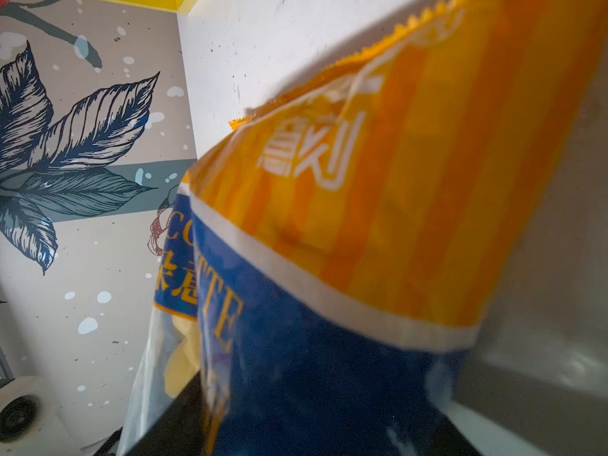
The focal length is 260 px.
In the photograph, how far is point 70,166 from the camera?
0.424 m

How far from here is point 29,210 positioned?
416mm

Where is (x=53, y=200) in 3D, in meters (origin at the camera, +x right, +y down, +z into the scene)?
(-0.417, -0.043, 0.426)

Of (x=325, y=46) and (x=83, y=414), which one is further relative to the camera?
(x=83, y=414)

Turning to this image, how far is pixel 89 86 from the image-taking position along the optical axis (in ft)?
1.338

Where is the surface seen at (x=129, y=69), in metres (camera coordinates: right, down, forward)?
(-0.292, -0.249, 0.425)

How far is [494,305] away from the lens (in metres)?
0.061

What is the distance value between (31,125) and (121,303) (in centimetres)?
32.1

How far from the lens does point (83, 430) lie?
55.3cm

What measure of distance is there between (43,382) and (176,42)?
487mm

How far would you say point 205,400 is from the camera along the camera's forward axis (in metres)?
0.070

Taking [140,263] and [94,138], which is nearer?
[94,138]

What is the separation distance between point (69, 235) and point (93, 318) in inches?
6.39

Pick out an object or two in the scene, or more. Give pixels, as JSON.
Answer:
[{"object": "bag", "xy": [335, 236]}]

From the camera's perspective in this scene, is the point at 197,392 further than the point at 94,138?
No

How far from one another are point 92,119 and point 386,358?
1.809 feet

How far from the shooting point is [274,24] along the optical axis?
12.5cm

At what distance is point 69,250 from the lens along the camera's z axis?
45.5 centimetres
